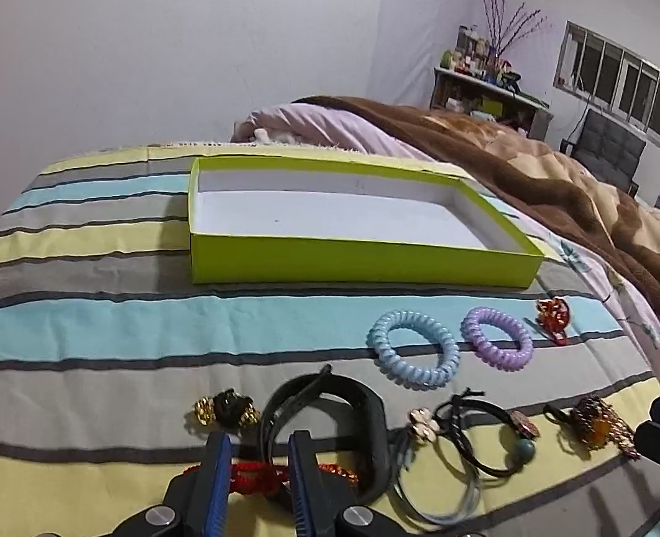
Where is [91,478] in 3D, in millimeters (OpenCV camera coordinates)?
(-93, 80, 112)

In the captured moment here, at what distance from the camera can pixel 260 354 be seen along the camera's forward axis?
188 millimetres

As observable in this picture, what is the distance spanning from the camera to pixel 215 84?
1.29 m

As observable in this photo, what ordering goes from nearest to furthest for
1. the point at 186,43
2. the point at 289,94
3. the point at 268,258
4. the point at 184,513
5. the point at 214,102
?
the point at 184,513
the point at 268,258
the point at 186,43
the point at 214,102
the point at 289,94

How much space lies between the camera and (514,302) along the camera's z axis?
0.938ft

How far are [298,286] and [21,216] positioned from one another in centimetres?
26.7

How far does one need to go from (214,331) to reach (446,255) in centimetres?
16.3

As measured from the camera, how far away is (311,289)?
0.24m

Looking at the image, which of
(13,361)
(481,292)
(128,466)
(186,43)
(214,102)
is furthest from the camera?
(214,102)

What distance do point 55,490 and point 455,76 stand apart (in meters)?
2.76

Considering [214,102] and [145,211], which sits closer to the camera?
[145,211]

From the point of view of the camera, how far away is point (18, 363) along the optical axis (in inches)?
5.72

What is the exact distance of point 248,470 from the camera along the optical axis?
12.3 centimetres

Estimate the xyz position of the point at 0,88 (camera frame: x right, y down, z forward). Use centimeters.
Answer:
(-89.9, -60.4, 71.6)

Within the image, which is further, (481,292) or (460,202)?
(460,202)

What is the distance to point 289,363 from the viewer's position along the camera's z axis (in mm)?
187

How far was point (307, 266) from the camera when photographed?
0.773 ft

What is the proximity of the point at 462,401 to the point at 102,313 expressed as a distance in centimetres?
20.0

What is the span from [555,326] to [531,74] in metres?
2.71

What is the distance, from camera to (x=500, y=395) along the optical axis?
198 mm

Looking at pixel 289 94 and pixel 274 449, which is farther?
pixel 289 94

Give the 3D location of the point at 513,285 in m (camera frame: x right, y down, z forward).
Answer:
(0.158, 0.008, 0.302)

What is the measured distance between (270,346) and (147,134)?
1.27 meters
